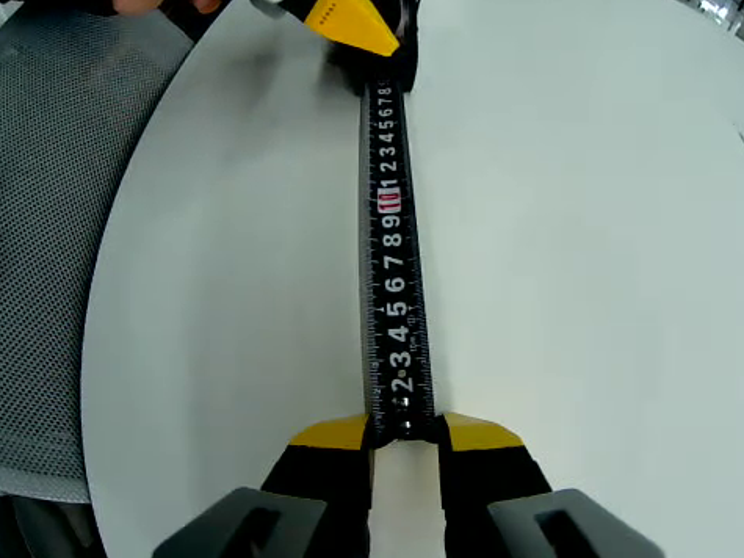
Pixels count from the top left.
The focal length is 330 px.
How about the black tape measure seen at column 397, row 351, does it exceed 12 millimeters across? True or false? True.
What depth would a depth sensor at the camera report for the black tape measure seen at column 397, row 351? 118 millimeters.
